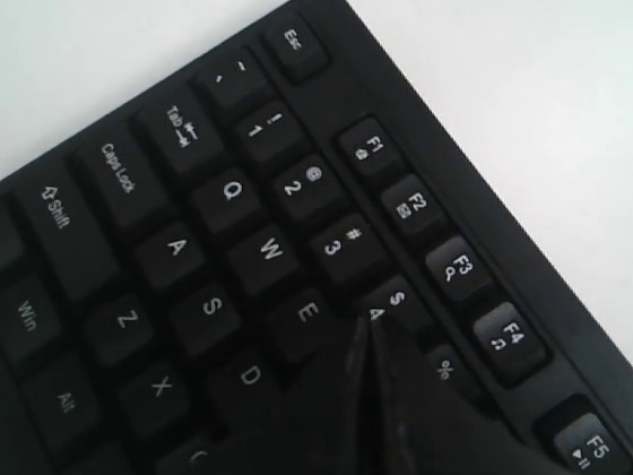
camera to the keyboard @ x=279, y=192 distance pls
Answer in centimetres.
about 13.9 cm
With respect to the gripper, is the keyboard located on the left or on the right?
left
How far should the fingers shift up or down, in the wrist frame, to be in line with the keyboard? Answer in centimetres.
up: 3.4 cm
